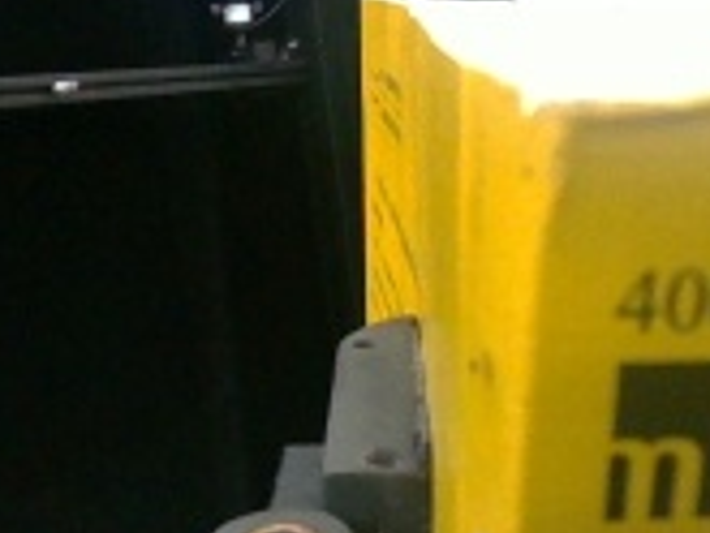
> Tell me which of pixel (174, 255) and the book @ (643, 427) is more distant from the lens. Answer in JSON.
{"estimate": "pixel (174, 255)"}
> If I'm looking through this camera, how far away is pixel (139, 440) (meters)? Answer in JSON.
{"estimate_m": 1.574}
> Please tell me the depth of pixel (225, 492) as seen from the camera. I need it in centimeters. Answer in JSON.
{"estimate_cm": 171.4}
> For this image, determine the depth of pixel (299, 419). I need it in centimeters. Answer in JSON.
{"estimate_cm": 182.5}
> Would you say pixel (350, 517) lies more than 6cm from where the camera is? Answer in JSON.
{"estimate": true}
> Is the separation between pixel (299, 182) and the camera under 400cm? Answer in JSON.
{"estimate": true}
